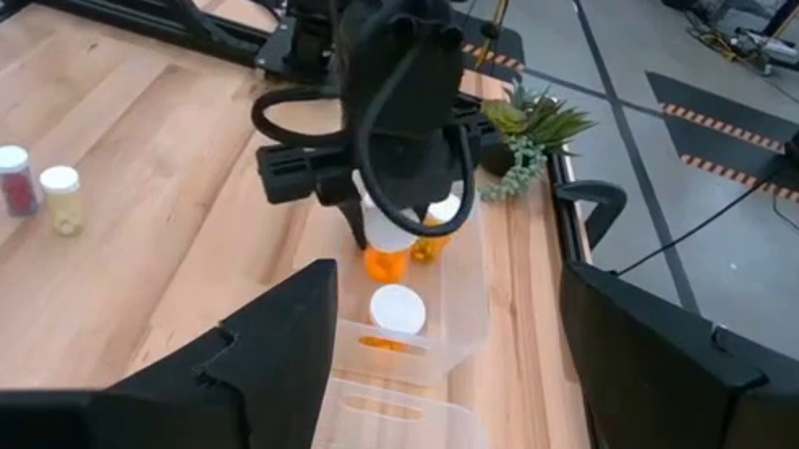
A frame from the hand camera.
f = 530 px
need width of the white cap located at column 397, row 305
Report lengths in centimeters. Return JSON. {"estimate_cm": 4.6}
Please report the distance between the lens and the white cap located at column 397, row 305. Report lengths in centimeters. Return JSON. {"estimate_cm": 42.0}
